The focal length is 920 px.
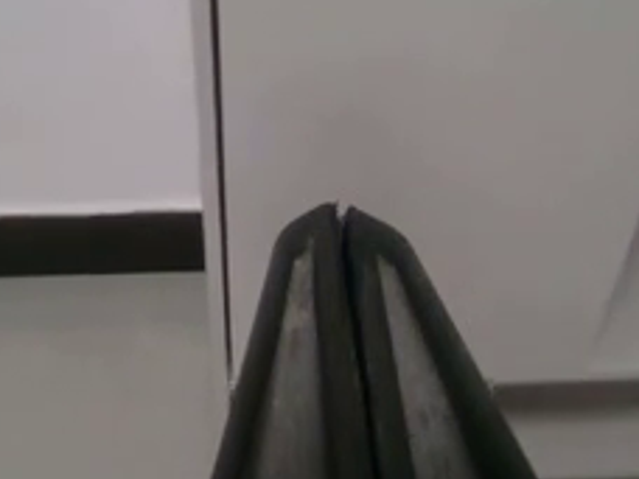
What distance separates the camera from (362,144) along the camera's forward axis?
0.523 meters

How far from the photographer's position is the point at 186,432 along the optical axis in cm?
81.6

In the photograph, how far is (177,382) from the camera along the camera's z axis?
2.801 feet

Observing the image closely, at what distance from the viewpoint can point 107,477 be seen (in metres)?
0.778

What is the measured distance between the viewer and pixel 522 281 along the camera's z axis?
61.4 centimetres

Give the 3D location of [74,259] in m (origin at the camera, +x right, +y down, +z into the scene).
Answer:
(-0.252, 0.021, 0.923)

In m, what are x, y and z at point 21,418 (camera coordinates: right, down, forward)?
(-0.273, 0.163, 0.815)

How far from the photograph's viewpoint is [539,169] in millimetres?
553

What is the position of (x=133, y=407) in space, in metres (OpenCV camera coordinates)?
(-0.173, 0.155, 0.830)

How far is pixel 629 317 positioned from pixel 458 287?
20.4 centimetres

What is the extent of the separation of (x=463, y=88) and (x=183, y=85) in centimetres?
36.4

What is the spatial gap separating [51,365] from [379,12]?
1.755ft

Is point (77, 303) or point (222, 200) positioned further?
point (77, 303)

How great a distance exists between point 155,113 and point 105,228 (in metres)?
0.139

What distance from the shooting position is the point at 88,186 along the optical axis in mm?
886

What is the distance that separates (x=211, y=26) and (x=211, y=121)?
0.055 meters

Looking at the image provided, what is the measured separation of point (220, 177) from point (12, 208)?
0.450m

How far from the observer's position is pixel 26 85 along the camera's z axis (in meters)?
0.810

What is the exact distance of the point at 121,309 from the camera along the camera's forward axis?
2.990 feet
